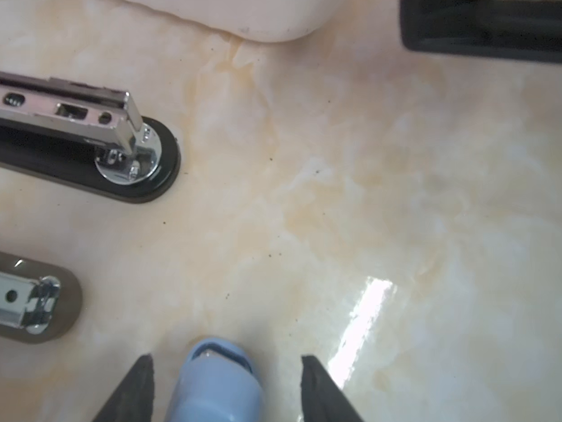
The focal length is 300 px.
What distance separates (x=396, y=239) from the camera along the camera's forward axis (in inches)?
5.66

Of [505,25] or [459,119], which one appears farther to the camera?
[459,119]

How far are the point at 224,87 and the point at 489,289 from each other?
143mm

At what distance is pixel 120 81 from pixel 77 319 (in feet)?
0.342

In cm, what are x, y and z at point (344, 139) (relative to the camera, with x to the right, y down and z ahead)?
(2.8, -3.2, 15.1)

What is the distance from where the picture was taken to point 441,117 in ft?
0.537

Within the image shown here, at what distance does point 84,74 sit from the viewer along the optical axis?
0.440ft

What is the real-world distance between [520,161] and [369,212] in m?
0.078

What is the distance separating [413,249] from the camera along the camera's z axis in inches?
5.66

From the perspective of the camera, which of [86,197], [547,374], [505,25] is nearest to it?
[505,25]

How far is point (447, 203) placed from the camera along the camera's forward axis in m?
0.152

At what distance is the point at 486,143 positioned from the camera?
0.164 m

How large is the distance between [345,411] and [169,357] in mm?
70

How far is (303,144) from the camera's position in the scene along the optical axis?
14.6cm

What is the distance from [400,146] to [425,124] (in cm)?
1.8

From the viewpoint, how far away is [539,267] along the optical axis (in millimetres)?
153

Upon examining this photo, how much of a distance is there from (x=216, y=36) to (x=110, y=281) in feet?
0.408

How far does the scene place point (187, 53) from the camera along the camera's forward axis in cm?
14.7

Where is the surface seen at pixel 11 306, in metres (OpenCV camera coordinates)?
(-0.096, 0.032, 0.093)

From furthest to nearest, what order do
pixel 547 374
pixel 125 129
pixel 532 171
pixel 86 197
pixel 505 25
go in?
pixel 532 171 > pixel 547 374 > pixel 86 197 > pixel 125 129 > pixel 505 25

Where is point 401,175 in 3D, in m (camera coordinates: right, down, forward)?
(0.053, -0.015, 0.152)

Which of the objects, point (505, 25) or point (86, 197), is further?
point (86, 197)

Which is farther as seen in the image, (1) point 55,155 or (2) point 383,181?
(2) point 383,181
